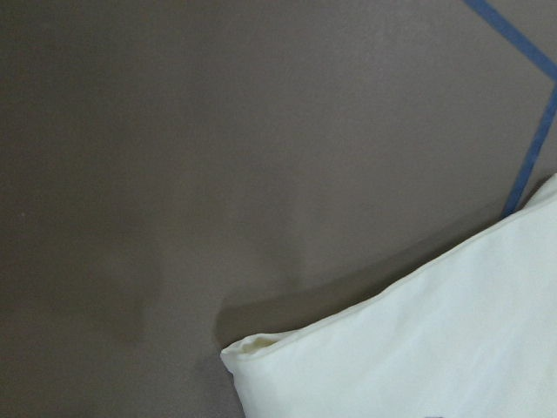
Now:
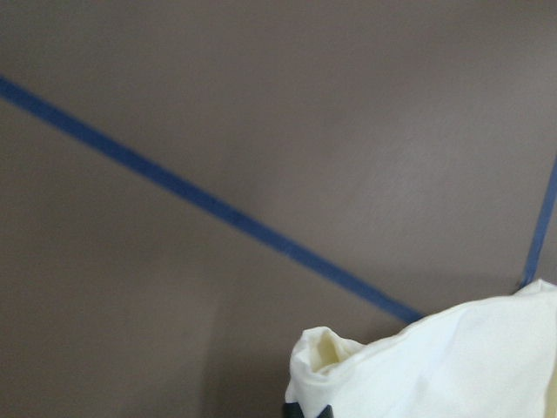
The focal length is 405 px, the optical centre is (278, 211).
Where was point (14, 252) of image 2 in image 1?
out of view
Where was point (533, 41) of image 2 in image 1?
out of view
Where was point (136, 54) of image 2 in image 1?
out of view
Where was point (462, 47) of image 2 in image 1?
out of view
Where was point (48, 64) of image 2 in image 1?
out of view
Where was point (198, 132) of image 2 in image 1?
out of view
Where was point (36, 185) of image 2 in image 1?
out of view
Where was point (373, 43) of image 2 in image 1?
out of view
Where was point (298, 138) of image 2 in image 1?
out of view
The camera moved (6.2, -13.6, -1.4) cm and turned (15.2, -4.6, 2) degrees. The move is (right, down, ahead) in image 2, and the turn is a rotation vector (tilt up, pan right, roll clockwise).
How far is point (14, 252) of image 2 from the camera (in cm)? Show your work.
Match in image 1: out of view, so can't triangulate
Depth ~ 20.7 cm
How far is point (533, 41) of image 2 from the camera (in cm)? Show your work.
Match in image 1: out of view, so can't triangulate
Depth ~ 32.9 cm
